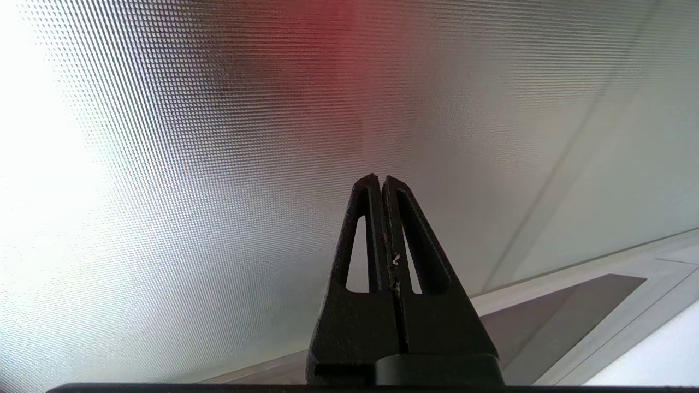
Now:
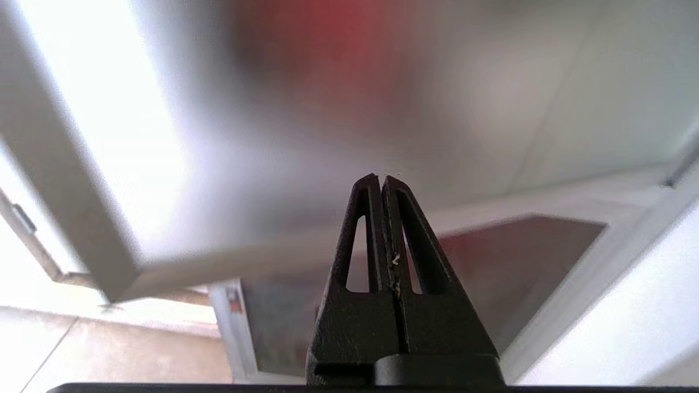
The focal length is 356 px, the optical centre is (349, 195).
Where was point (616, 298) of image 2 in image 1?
[655, 361]
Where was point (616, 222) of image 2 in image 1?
[659, 278]
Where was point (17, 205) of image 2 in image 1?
out of view
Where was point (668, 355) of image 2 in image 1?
out of view
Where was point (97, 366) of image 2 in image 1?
out of view
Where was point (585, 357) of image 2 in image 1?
out of view
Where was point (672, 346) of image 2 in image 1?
out of view
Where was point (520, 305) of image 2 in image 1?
[538, 359]
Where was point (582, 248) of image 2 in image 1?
[617, 305]
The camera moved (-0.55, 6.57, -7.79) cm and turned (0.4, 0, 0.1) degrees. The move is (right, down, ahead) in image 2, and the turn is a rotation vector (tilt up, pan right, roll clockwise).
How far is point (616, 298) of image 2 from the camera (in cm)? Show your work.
In image 1: (655, 361)
Lens distortion: small
Without the rotation = (655, 361) rotated by (-0.4, 0, -0.1) degrees = (656, 363)
Shift in y = 363 - 298 = 65 px
Pixels from centre = 363 - 195 = 168 px
Depth = (focal length * move down - pixels from centre * move ahead) / shift = (356 * 6.57 - 168 * (-7.79)) / 65 = (2338.92 - (-1308.72)) / 65 = 3647.64 / 65 = 56.1 cm
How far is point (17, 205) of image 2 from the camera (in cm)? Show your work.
In image 1: out of view, so can't triangulate
Depth ~ 94.5 cm
